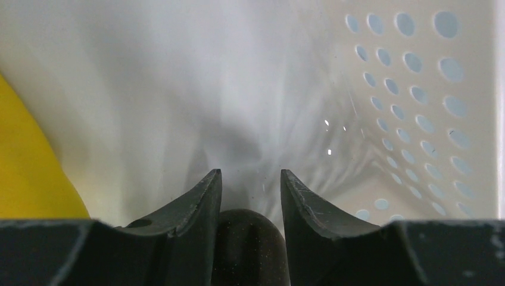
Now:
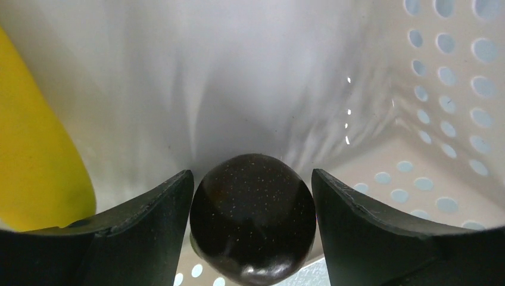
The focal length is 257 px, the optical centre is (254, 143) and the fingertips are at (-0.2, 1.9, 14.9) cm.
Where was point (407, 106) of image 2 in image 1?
[379, 153]
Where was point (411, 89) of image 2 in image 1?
[380, 140]
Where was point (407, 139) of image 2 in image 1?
[382, 179]
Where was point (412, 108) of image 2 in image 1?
[383, 154]
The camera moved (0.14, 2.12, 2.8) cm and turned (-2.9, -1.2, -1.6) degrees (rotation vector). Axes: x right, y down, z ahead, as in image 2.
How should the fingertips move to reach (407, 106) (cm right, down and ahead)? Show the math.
Same point in image 1: (379, 153)
Lens distortion: small
Without the rotation = (379, 153) rotated by (2.9, 1.2, 1.6) degrees = (385, 144)
Disparity in y = 144 - 106 = 38 px
Pixels from centre = 144 - 143 = 1 px
Depth = (focal length * move down - pixels from centre * move ahead) / disparity = (257 * 2.12 - 1 * 2.8) / 38 = (544.84 - 2.8) / 38 = 542.04 / 38 = 14.3 cm
Right of the camera = (x - centre x) * depth / focal length = (407 - 254) * 14.3 / 257 = 8.5 cm
Down from the camera = (y - centre y) * depth / focal length = (106 - 143) * 14.3 / 257 = -2.1 cm
Offset = (right, down, depth) - fingertips = (8.5, -2.1, 14.3) - (-0.2, 1.9, 14.9) = (8.7, -4.0, -0.6) cm
Between the fingers? no
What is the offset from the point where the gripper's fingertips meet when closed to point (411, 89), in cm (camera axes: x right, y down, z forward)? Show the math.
Same point in image 1: (380, 140)
Lens distortion: small
Without the rotation = (380, 140) rotated by (2.9, 1.2, 1.6) degrees = (387, 131)
Disparity in y = 131 - 89 = 42 px
Pixels from centre = 131 - 143 = -12 px
Depth = (focal length * move down - pixels from centre * move ahead) / disparity = (257 * 2.12 - (-12) * 2.8) / 42 = (544.84 - (-33.6)) / 42 = 578.44 / 42 = 13.8 cm
Right of the camera = (x - centre x) * depth / focal length = (411 - 254) * 13.8 / 257 = 8.4 cm
Down from the camera = (y - centre y) * depth / focal length = (89 - 143) * 13.8 / 257 = -2.9 cm
Offset = (right, down, depth) - fingertips = (8.4, -2.9, 13.8) - (-0.2, 1.9, 14.9) = (8.6, -4.8, -1.1) cm
Between the fingers? no
